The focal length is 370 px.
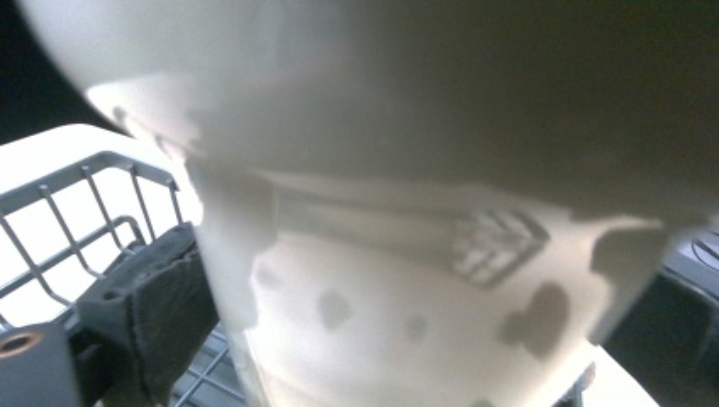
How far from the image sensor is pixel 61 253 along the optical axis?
0.187 meters

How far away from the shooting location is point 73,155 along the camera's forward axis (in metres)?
0.384

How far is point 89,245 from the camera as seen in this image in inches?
7.98

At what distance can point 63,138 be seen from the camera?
0.411m

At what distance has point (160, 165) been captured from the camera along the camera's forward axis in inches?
7.45

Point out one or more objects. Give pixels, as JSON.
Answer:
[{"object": "jar", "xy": [407, 324]}]

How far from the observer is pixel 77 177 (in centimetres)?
18.1

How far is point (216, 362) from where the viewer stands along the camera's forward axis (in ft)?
0.616

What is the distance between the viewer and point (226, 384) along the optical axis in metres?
0.179
